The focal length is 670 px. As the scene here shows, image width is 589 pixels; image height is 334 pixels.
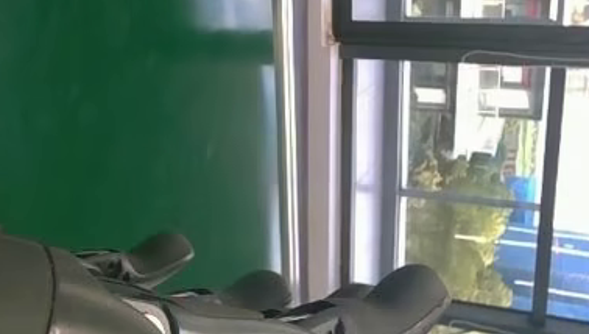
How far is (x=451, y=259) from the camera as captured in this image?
252.6cm

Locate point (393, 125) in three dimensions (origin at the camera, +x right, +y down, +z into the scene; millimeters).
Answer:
(360, -155, 2477)

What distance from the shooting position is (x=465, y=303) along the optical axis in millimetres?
2508

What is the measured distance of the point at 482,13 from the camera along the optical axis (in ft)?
7.262

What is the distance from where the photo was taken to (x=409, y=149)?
2.480 metres

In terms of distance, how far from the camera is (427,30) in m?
2.268

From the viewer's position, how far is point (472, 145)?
2.392m

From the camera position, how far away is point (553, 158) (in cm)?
229.3

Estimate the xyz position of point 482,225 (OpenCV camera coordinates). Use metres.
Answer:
(0.668, 0.205, 2.449)

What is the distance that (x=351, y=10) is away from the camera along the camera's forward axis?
2363 millimetres

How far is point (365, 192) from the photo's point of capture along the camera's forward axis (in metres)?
2.586
